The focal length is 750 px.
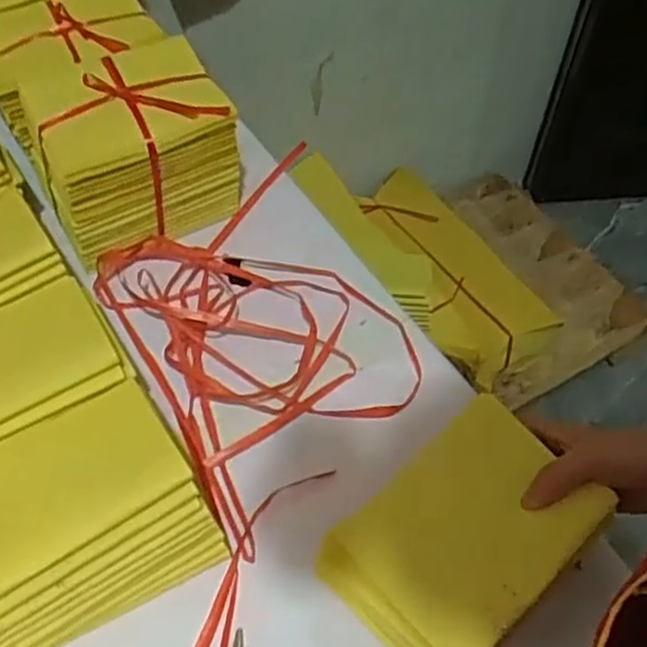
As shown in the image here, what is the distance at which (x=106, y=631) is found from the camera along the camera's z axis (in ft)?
1.692

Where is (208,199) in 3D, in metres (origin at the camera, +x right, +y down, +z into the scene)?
(-0.110, -0.118, 0.713)

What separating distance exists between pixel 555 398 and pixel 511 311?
223mm

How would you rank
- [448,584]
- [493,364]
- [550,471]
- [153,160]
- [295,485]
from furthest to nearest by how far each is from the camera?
[493,364] → [153,160] → [295,485] → [550,471] → [448,584]

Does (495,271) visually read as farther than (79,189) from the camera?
Yes

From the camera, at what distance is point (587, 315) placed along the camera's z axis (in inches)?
66.00

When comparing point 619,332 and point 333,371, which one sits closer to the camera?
point 333,371

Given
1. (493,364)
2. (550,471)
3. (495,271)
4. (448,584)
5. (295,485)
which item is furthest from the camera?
(495,271)

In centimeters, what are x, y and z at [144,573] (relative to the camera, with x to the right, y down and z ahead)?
(-12.3, 17.1, 50.6)

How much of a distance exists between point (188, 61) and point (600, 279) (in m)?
1.366

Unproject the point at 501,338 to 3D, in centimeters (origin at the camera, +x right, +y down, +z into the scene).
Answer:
(33.7, 2.8, 142.5)

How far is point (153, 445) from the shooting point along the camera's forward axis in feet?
1.593

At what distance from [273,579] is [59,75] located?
0.470 meters

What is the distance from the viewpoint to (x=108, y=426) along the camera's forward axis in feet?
1.675

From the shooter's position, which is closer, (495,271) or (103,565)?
(103,565)

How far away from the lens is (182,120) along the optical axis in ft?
2.086

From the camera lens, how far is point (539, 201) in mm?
2050

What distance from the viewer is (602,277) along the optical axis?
180.7cm

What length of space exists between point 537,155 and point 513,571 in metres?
1.679

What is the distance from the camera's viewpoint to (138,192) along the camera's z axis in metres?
0.659

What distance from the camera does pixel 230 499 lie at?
56.9 centimetres

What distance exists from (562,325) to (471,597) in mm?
1255

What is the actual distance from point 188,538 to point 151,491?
0.060 m
